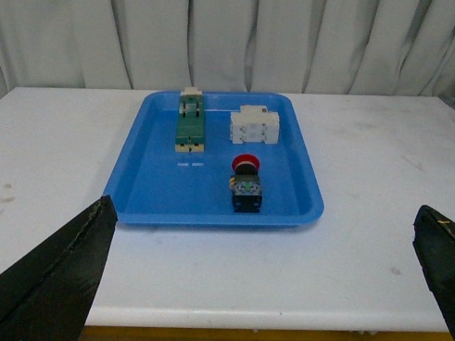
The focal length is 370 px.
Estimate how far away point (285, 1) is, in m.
0.63
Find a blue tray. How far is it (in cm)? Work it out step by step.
Location: (158, 185)
Edge pixels: (119, 157), (309, 160)
Apparent size = sqrt((309 - 119)^2 + (160 - 157)^2) = 190 px
Real size: about 25.9 cm
Depth = focal length * real size / apparent size = 370 * 25.9 / 190 = 50.4 cm
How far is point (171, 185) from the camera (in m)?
0.51
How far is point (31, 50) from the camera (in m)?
0.70
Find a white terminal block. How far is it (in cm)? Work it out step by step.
Location: (254, 123)
Edge pixels: (231, 124), (279, 124)
Apparent size = 279 - 231 = 48 px
Real size: about 7.6 cm
Depth = focal length * real size / apparent size = 370 * 7.6 / 48 = 58.6 cm
